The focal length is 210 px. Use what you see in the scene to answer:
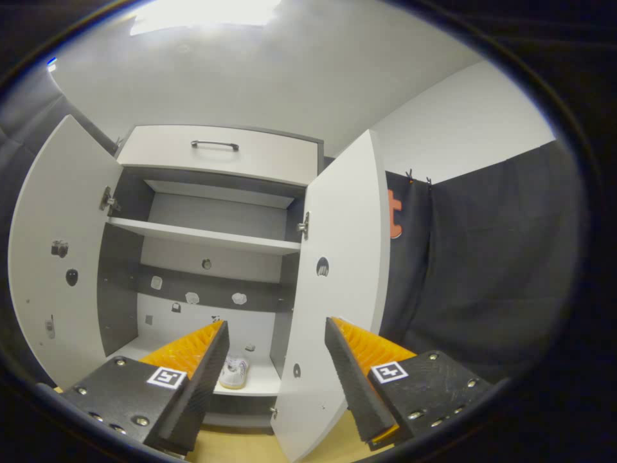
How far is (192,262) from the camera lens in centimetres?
58.9

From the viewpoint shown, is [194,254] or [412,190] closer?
[194,254]

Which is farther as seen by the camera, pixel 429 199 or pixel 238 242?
pixel 429 199

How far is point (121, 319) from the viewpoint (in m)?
0.362

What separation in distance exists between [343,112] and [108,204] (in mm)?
2015

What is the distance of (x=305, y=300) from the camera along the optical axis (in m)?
0.375

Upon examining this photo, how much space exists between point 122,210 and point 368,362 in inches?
23.33

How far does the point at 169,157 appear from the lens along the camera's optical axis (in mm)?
363

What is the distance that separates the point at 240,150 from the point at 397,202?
81.2cm

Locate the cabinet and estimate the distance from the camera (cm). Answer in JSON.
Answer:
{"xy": [208, 238], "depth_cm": 40.7}

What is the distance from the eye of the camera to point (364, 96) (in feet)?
4.694

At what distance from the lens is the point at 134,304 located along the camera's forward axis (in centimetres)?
45.9

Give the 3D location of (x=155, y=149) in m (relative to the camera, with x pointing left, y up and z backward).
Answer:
(0.350, 0.229, -0.351)

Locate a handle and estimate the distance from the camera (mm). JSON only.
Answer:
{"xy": [215, 145], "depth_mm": 411}

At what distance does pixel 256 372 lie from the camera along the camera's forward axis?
48.9cm

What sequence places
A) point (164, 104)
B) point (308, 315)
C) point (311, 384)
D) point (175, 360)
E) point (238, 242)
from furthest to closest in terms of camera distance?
point (164, 104)
point (238, 242)
point (308, 315)
point (311, 384)
point (175, 360)

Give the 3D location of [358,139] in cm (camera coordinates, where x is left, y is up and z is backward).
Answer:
(-8.1, 15.5, -27.8)

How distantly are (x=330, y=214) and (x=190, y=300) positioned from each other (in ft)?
1.815

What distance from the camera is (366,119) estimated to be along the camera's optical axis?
67.81 inches
